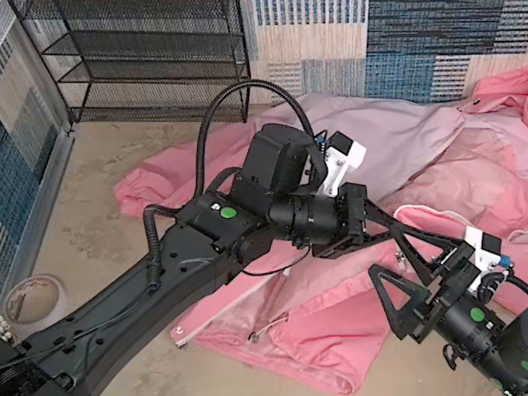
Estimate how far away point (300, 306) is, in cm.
84.6
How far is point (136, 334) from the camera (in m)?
0.494
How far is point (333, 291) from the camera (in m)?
0.798
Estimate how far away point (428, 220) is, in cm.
79.8
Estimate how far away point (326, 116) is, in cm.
113.9
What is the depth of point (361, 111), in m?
1.163
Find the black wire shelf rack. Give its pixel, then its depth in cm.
(126, 31), 111.9 cm
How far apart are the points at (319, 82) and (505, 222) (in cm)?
46.7
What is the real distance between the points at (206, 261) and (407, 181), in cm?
58.3
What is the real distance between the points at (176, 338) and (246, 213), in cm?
38.8
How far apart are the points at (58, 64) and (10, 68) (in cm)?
10.1
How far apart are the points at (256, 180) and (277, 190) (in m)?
0.025
